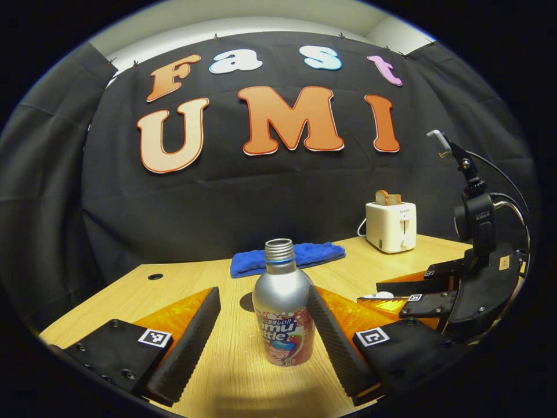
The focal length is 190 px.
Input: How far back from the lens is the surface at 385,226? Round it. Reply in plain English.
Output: Along the camera's viewing axis, the surface at 385,226 is 21 inches out.
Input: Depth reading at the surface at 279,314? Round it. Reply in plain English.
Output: The camera sees the surface at 279,314 at a depth of 5 inches.
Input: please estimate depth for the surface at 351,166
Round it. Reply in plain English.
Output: Measured from the camera, the surface at 351,166 is 25 inches away.
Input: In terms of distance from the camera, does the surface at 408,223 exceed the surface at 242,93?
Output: No.
